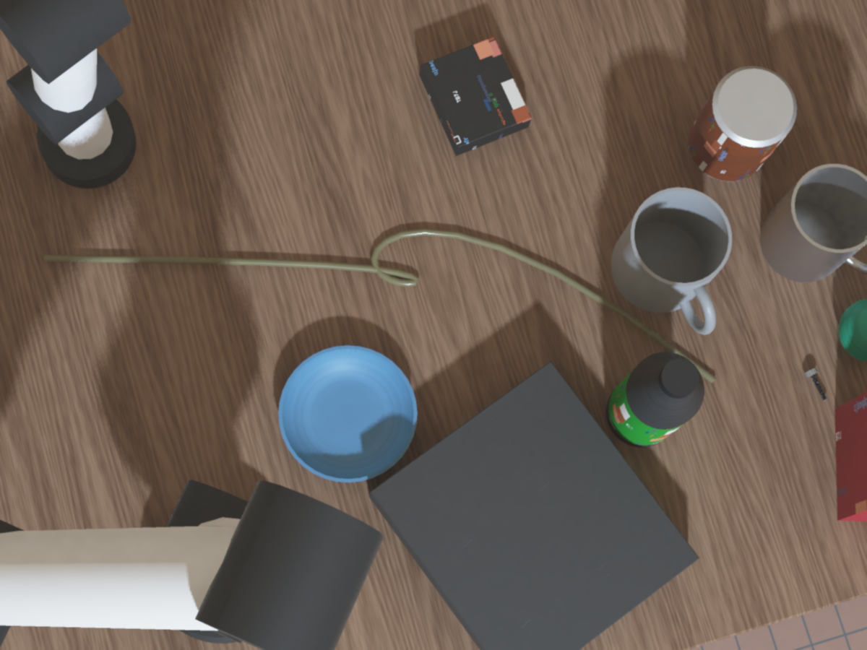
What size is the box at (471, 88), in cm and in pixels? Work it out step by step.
True span ≈ 8.9 cm
Edges: (455, 52), (495, 140)
Span in the image = sqrt((495 - 455)^2 + (140 - 52)^2) = 97 px
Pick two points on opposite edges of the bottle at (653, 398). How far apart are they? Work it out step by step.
True span ≈ 5.9 cm
Edges: (629, 374), (680, 426)
Span in the image = sqrt((680 - 629)^2 + (426 - 374)^2) = 73 px
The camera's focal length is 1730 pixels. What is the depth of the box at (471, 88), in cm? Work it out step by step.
Distance from the camera = focal length * true span / span in the image = 1730 * 8.9 / 97 = 158.7 cm
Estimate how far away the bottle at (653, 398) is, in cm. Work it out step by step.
Distance from the camera = focal length * true span / span in the image = 1730 * 5.9 / 73 = 139.8 cm
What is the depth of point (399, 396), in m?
1.519
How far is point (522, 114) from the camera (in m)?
1.565
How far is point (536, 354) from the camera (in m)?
1.547
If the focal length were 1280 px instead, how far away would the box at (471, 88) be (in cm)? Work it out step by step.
Distance from the camera = focal length * true span / span in the image = 1280 * 8.9 / 97 = 117.4 cm
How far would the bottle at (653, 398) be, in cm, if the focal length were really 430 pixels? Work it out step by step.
Distance from the camera = focal length * true span / span in the image = 430 * 5.9 / 73 = 34.8 cm
